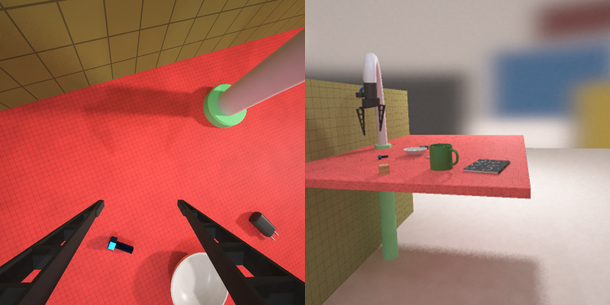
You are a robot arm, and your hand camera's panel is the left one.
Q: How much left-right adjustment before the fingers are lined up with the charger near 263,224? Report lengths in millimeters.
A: right by 239mm
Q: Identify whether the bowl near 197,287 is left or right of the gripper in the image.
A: right
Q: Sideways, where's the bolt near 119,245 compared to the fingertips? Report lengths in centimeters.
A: left by 3.7cm
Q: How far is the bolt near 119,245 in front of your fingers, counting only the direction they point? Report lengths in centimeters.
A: 7.0cm
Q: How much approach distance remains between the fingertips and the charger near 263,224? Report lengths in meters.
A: 0.102m
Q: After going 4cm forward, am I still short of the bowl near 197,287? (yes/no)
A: yes
